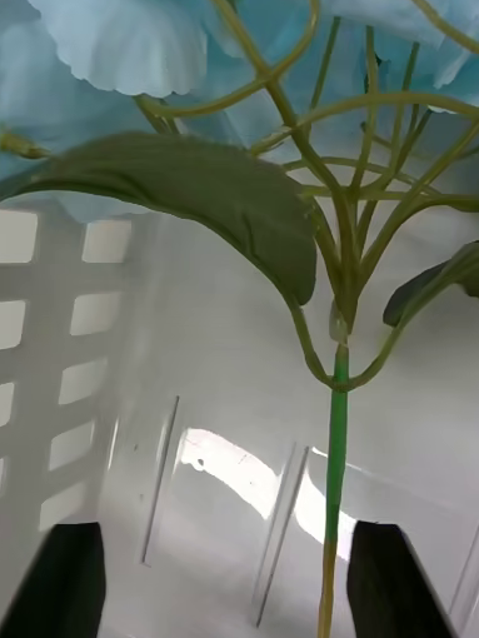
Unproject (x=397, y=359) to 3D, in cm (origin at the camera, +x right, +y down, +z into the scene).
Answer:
(4.9, 1.2, 15.3)

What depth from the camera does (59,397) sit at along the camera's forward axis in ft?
0.549

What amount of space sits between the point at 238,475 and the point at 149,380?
0.048 metres

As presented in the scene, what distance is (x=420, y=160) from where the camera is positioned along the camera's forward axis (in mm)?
141

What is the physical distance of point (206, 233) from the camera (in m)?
0.171

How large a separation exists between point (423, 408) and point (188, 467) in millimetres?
87

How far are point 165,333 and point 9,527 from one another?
83mm

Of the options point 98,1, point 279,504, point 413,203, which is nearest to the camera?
point 98,1

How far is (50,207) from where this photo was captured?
5.45 inches

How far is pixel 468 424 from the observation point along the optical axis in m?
0.148

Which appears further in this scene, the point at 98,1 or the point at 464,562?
the point at 464,562

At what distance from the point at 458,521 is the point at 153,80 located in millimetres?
148

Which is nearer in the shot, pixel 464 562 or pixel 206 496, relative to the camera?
pixel 464 562

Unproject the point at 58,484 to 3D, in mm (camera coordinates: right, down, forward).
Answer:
(-67, 61, 181)

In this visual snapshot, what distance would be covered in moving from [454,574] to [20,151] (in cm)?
16.7

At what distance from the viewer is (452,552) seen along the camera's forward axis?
0.154 metres

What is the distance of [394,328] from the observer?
0.492ft

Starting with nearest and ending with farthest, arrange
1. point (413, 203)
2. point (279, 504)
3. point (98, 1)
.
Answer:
point (98, 1) < point (413, 203) < point (279, 504)

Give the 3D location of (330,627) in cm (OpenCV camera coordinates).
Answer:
(3.1, 10.4, 17.0)

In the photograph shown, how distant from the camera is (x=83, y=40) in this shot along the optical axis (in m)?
0.081

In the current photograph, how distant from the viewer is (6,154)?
0.316 ft

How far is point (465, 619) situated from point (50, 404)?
14.7 cm
